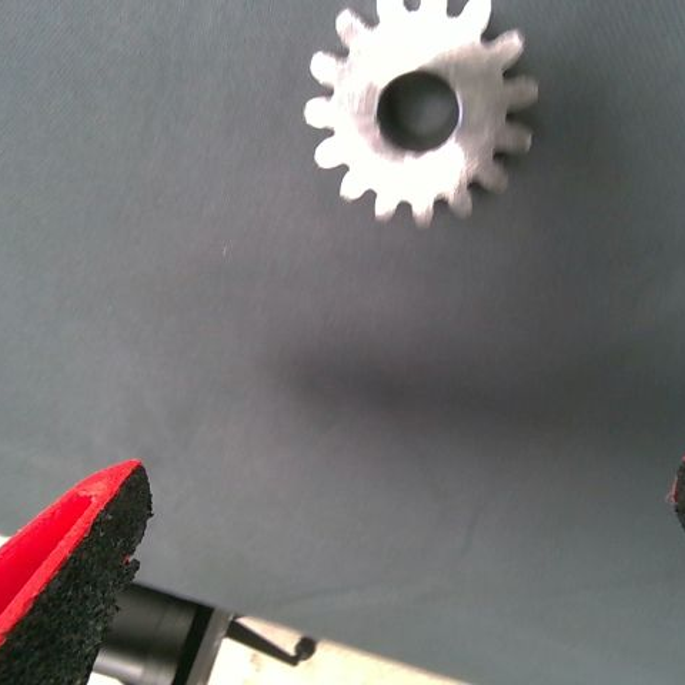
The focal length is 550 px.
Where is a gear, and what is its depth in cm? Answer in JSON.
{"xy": [430, 42], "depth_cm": 9.1}
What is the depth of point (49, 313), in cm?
15.8
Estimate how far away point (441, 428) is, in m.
0.161
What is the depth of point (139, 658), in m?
0.474
